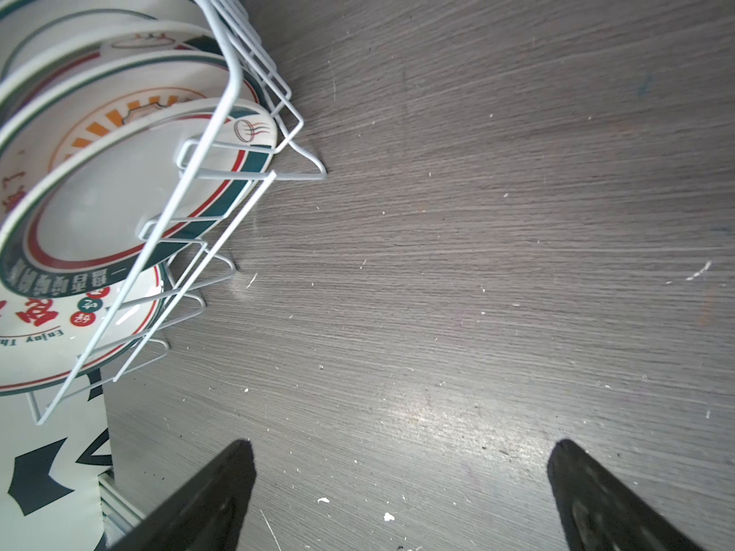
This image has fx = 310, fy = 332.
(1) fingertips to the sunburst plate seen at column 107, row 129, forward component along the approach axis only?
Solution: 102 mm
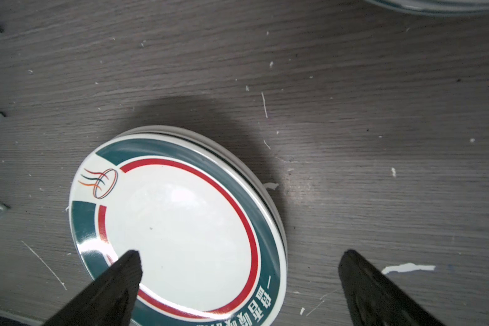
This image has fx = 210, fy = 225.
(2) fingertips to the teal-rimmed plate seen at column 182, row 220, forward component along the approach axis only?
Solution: 52 mm
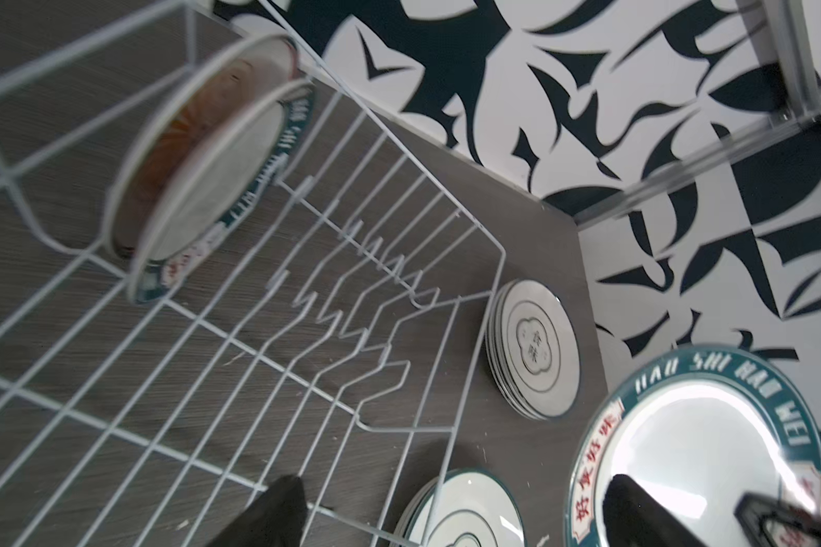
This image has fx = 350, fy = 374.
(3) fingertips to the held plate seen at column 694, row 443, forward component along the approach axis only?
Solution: 97 mm
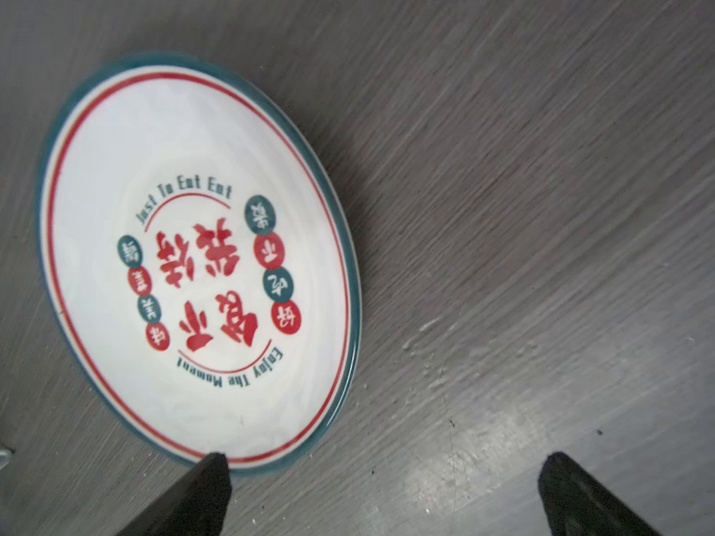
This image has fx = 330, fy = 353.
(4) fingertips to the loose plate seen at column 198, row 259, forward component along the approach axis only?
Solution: 98 mm
